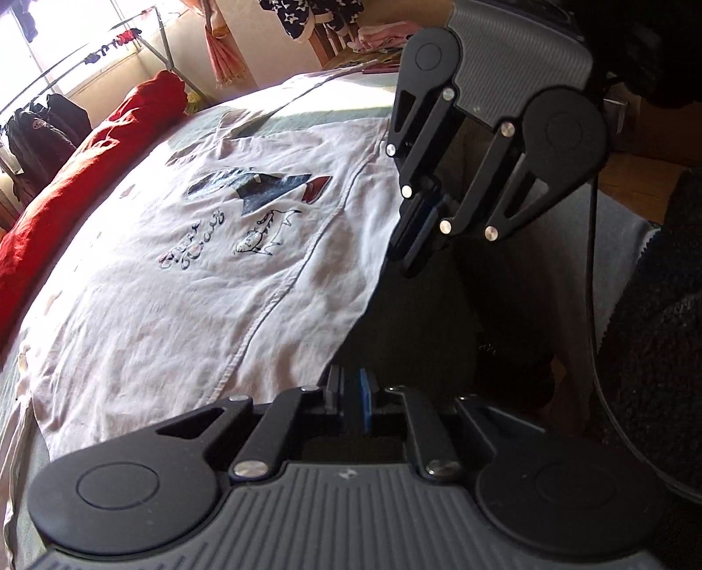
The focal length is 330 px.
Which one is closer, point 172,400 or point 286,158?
point 172,400

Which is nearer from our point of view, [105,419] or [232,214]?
[105,419]

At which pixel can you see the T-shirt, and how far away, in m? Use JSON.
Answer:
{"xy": [184, 307], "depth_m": 0.229}

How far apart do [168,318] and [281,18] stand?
124.7 cm

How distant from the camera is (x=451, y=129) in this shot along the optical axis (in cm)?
15.2

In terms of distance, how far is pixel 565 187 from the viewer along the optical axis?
4.22 inches

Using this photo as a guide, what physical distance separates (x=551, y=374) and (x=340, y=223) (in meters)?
0.515

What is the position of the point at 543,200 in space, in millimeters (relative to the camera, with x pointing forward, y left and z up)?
(116, -83, 41)

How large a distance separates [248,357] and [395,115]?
0.164m

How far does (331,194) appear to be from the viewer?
263 mm

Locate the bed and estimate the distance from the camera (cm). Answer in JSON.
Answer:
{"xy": [281, 119], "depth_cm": 42.8}

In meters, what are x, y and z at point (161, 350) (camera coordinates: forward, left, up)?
(0.209, 0.135, -0.040)

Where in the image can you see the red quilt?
(66, 184)

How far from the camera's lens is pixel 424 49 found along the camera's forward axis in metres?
0.137

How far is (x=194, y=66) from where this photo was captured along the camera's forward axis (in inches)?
68.86

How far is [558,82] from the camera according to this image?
9.2 centimetres

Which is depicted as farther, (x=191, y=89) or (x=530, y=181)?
(x=191, y=89)

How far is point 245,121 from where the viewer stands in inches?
18.60

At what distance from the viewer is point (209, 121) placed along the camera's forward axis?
60.0 cm

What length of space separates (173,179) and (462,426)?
1.593ft
